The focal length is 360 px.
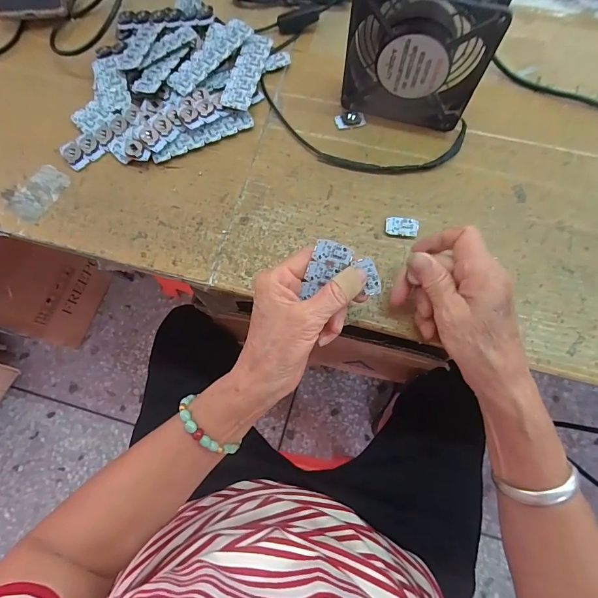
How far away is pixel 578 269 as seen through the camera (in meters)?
0.333

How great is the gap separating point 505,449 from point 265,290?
0.212 m

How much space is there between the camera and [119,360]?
108.0 cm

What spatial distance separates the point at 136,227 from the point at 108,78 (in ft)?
0.554

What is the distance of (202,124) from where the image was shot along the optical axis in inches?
14.43

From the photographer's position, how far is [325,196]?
1.168ft

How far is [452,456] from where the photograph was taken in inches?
18.09

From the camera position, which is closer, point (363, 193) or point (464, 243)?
point (464, 243)

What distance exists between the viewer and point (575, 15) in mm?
415

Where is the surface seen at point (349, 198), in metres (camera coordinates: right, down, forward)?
(0.049, -0.097, 0.355)

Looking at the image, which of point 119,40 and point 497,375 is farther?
point 119,40

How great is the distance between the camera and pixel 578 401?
104.9 centimetres

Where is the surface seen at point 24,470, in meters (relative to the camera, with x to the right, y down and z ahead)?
(-0.761, 0.475, 1.011)

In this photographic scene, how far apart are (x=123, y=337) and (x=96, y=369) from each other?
0.116 m

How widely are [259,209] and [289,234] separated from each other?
3.8cm

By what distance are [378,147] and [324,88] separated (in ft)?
0.311

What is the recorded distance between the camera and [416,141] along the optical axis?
367mm

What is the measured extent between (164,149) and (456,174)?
0.950 feet

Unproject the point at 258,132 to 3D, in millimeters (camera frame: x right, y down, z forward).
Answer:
(-42, -172, 376)

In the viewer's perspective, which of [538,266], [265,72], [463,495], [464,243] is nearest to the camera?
[464,243]

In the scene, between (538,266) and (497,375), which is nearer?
(497,375)

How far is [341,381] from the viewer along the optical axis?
41.32 inches

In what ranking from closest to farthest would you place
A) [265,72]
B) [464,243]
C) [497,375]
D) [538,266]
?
[497,375] < [464,243] < [538,266] < [265,72]
